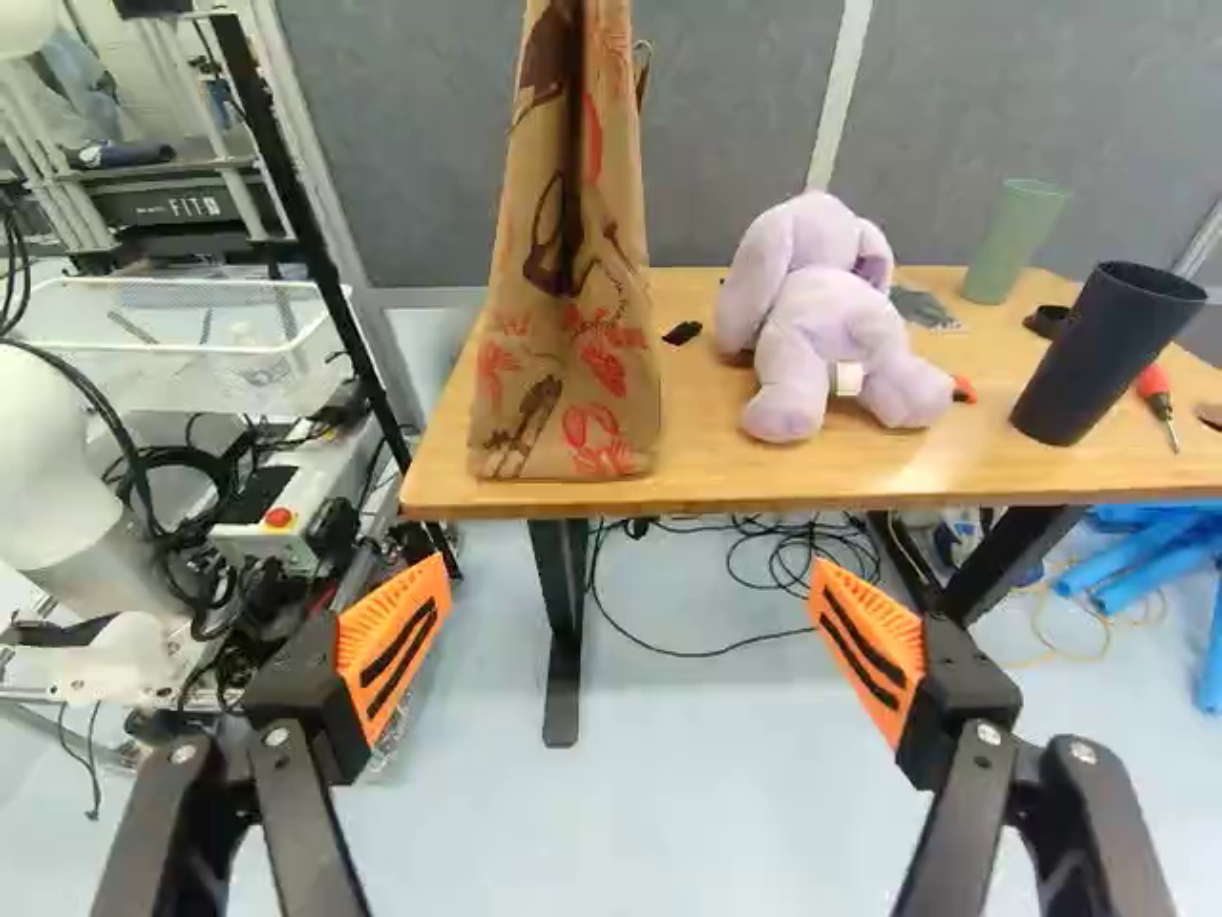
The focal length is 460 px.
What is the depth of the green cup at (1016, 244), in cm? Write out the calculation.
True size ≈ 7.5 cm
Edge pixels: (987, 232), (1035, 252)
Size in pixels = sqrt((1035 - 987)^2 + (252 - 232)^2) = 52 px
Distance = focal length * true size / size in pixels = 460 * 7.5 / 52 = 66.3 cm
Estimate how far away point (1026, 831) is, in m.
0.107
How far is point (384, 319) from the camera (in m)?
0.939
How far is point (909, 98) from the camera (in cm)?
80.0
